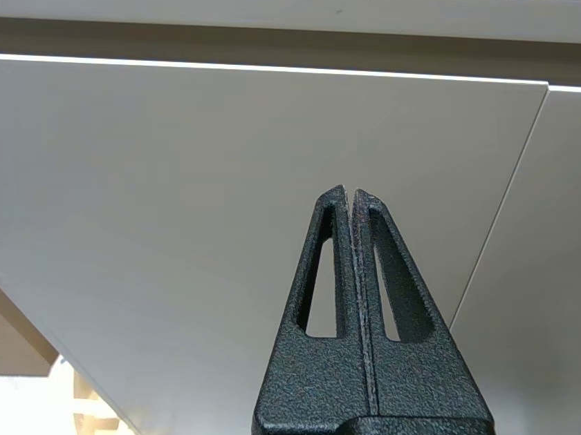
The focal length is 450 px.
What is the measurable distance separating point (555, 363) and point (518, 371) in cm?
4.4

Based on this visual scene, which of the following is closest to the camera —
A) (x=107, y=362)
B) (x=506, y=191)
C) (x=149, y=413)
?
(x=506, y=191)

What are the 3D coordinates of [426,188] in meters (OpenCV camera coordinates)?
(0.105, -0.023, 0.340)

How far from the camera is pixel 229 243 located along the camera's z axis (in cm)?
43.5

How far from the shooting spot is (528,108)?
0.908ft

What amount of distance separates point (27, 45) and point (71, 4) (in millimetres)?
58

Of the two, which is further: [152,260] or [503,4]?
[152,260]

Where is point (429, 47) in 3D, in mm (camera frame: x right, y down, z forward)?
(84, -103, 266)

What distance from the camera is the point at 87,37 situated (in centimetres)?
30.6

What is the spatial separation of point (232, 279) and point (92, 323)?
0.884 feet

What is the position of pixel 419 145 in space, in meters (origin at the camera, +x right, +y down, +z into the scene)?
(0.092, -0.051, 0.313)

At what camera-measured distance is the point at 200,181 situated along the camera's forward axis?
1.247 feet

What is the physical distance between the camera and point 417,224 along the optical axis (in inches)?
14.58

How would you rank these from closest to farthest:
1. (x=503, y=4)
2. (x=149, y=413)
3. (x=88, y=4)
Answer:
(x=503, y=4) → (x=88, y=4) → (x=149, y=413)

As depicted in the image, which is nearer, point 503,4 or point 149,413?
point 503,4

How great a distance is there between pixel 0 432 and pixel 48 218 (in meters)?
1.03

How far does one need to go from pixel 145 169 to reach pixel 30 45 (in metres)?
0.12

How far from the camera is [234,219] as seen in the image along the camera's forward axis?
40.9 cm

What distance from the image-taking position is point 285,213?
388 millimetres

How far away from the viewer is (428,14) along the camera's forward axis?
24.8 cm

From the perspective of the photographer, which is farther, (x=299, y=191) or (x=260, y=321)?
(x=260, y=321)

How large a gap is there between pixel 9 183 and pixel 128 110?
0.578 feet

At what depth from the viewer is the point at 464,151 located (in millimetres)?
309
